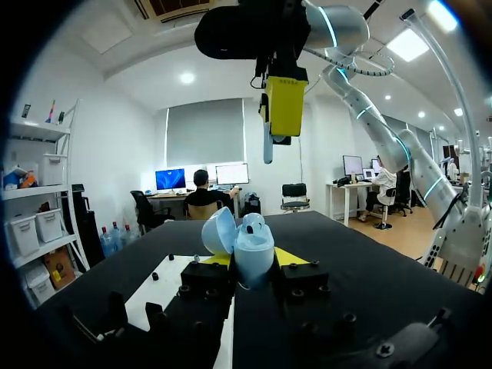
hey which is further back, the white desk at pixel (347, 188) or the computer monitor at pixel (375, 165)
computer monitor
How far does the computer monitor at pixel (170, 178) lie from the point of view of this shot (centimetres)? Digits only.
266.2
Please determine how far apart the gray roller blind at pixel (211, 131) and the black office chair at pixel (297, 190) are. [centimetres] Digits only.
190.9
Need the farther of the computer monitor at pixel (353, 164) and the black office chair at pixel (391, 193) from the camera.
computer monitor
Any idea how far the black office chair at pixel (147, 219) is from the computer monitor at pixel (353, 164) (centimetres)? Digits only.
336.3
